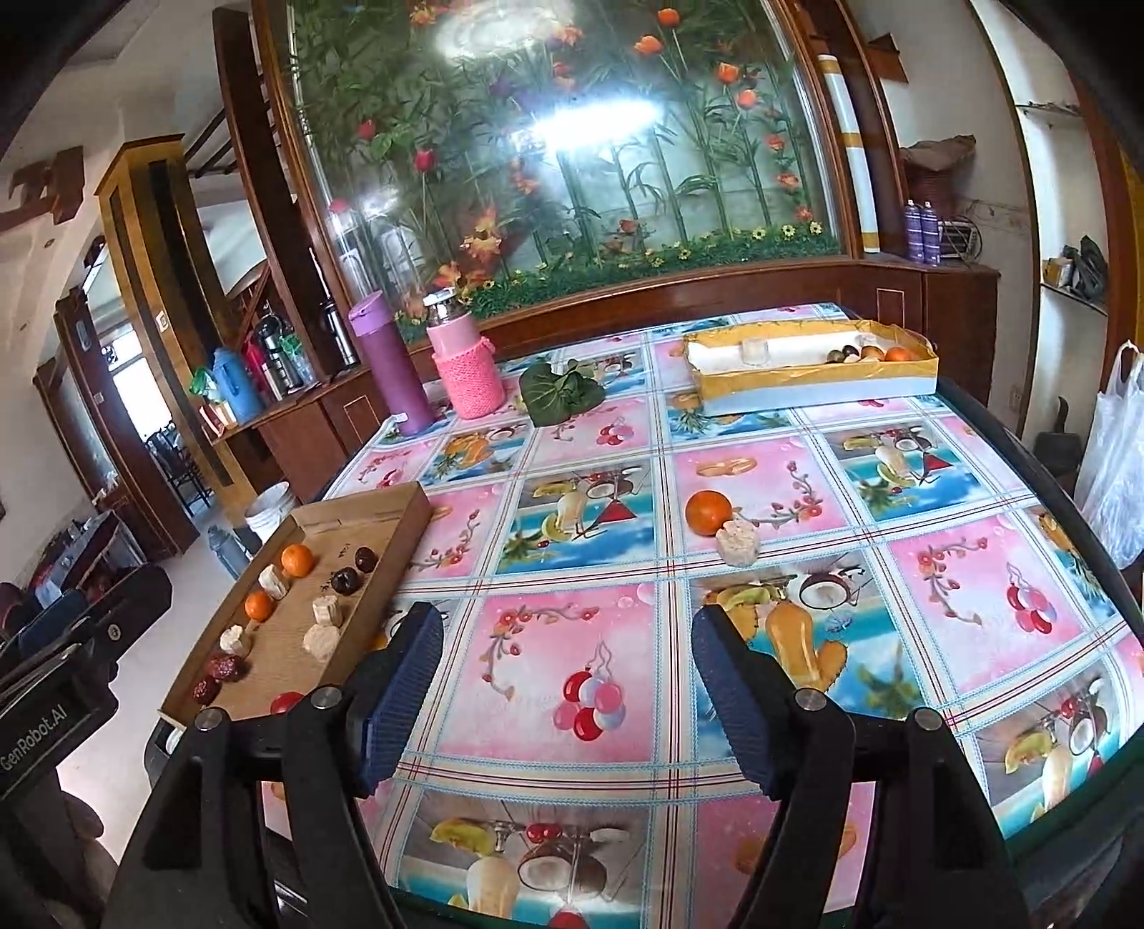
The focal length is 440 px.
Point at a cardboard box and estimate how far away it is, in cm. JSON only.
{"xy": [780, 372], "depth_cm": 38.1}
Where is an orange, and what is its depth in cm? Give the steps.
Pixel: (708, 507)
Edges: (690, 527), (724, 495)
Span in the image = √((724 - 690)² + (527 - 495)²) = 47 px
Real span ≈ 3.3 cm
Depth = focal length · real span / span in the image = 440 · 3.3 / 47 = 30.9 cm
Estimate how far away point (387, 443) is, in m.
0.64
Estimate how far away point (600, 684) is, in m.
0.23
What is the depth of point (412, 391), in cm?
62.1
